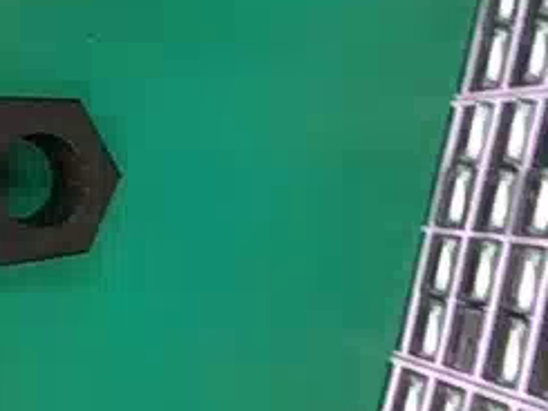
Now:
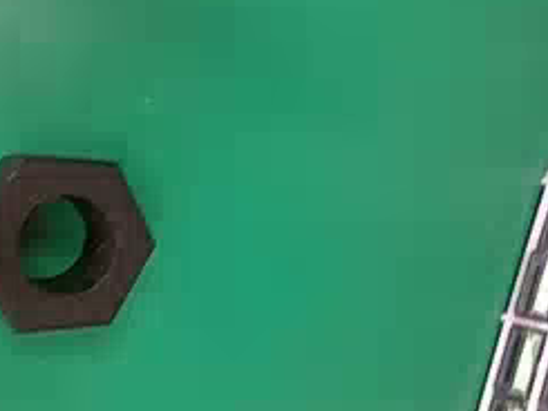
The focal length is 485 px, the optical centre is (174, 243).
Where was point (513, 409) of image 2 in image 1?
[436, 308]
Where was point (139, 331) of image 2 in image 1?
[110, 262]
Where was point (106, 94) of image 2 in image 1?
[57, 37]
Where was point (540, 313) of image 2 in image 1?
[454, 221]
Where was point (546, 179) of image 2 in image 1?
[455, 102]
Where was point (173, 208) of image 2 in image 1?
[130, 145]
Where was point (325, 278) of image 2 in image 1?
[272, 202]
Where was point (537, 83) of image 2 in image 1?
[445, 12]
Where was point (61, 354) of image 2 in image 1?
[41, 288]
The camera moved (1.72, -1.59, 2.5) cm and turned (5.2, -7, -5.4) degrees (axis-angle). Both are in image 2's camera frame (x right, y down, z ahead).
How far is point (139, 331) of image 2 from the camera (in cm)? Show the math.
Same point in image 1: (110, 262)
Lens distortion: small
Without the rotation = (110, 262) rotated by (-5.2, 7, 5.4) degrees = (166, 303)
Disparity in y = 303 - 331 = -28 px
Pixels from centre = 303 - 243 = 60 px
Depth = (focal length * move down - pixels from centre * move ahead) / disparity = (485 * (-1.59) - 60 * 2.5) / (-28) = (-771.15 - 150) / (-28) = -921.15 / (-28) = 32.9 cm
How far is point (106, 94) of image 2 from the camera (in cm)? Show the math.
Same point in image 1: (57, 37)
Lens distortion: small
Without the rotation = (57, 37) rotated by (-5.2, 7, 5.4) degrees = (138, 84)
Disparity in x = 138 - 106 = 32 px
Pixels from centre = 138 - 174 = -36 px
Depth = (focal length * move right - pixels from centre * move ahead) / disparity = (485 * 1.72 - (-36) * 2.5) / 32 = (834.2 - (-90)) / 32 = 924.2 / 32 = 28.9 cm
